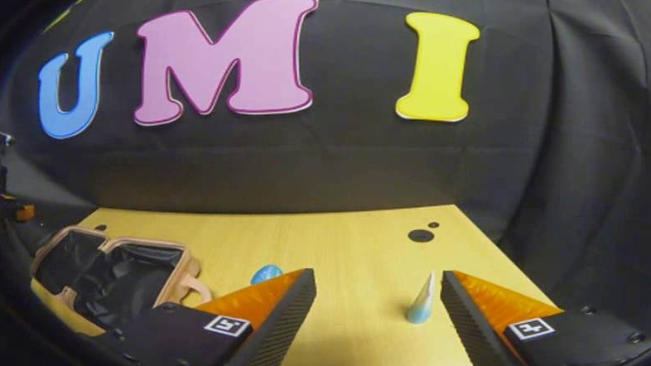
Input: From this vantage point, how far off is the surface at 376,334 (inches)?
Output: 11.7 in
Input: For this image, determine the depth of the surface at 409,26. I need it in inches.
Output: 15.9 in
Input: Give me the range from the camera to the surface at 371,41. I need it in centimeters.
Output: 41.9 cm
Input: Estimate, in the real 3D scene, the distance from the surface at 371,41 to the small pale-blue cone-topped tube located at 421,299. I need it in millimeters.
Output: 487 mm
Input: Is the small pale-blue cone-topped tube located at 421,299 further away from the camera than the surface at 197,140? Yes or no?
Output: No
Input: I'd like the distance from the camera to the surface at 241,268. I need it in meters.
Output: 0.457 m
